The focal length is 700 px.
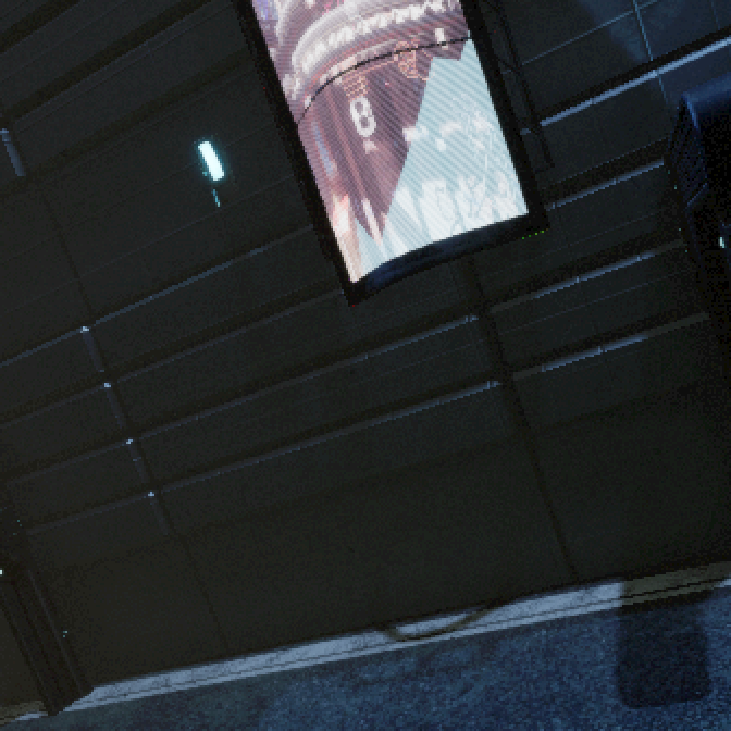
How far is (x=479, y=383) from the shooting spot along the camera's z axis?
9.33 metres

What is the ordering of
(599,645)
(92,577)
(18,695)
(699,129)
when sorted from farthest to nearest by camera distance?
(18,695)
(92,577)
(599,645)
(699,129)

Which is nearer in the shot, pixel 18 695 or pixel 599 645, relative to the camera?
pixel 599 645

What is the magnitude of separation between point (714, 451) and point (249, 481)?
663 cm

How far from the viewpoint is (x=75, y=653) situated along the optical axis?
12391 millimetres

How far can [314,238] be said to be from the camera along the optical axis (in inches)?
385

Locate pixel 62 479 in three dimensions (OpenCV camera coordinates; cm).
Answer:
(-506, 199, 1204)

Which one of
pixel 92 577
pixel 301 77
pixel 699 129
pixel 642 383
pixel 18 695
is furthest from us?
pixel 18 695

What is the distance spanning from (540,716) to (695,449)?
3.95 meters

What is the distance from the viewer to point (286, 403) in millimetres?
10294

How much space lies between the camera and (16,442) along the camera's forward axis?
12285 millimetres

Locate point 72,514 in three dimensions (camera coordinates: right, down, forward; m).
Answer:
(-5.03, 2.65, 12.36)

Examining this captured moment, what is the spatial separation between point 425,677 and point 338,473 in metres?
3.14

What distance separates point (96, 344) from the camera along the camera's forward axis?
37.8ft

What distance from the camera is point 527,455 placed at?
929 cm

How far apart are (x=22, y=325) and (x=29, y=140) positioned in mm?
2923

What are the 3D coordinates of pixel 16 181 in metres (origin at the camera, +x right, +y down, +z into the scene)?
(-5.33, -2.76, 11.51)

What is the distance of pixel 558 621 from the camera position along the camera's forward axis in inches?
333

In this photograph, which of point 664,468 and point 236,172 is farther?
point 236,172

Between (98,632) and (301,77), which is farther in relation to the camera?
(98,632)

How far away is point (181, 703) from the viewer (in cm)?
1036

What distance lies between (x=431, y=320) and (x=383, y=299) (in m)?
0.71

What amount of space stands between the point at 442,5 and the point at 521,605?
7.87 meters
